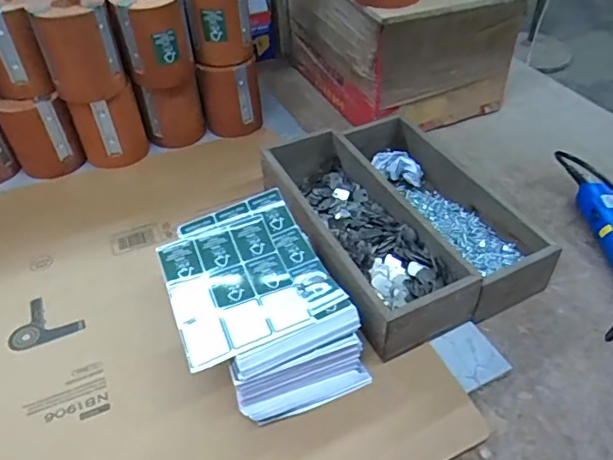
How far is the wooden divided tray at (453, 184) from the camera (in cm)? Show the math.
Opposite edges: (355, 127), (484, 320)
Real span ≈ 25.2 cm
Span in the image = √((484 − 355)² + (320 − 127)²) = 232 px
Focal length ≈ 510 px
Distance from the camera = focal length × real span ÷ span in the image = 510 × 25.2 ÷ 232 = 55.4 cm
